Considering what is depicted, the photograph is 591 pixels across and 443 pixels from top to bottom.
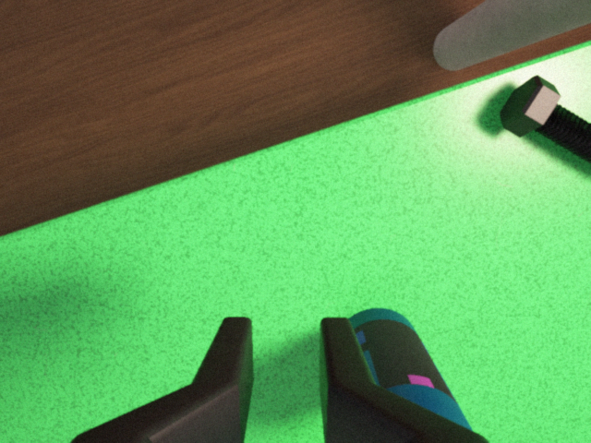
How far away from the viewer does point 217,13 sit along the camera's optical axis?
0.838 meters

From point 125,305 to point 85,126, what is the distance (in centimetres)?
78.5

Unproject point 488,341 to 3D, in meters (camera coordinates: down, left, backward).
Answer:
(0.071, -0.115, -0.244)

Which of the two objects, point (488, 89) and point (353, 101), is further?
point (353, 101)

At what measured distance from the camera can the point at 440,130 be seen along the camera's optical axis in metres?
0.217

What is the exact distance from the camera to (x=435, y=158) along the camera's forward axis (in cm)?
22.0

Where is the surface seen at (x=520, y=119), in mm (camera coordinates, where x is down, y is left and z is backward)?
(-49, -107, -194)

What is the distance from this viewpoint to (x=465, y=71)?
2.820 feet

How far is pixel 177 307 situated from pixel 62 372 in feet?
0.280

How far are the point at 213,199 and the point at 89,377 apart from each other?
0.138 m

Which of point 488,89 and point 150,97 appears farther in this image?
point 150,97

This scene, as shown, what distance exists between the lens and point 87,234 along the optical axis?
0.758ft

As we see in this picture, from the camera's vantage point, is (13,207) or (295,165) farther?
(13,207)

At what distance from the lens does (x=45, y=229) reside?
23.0 centimetres

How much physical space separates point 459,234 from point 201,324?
0.158 meters

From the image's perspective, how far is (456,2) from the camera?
830mm

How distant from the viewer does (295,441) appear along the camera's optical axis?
0.856 ft
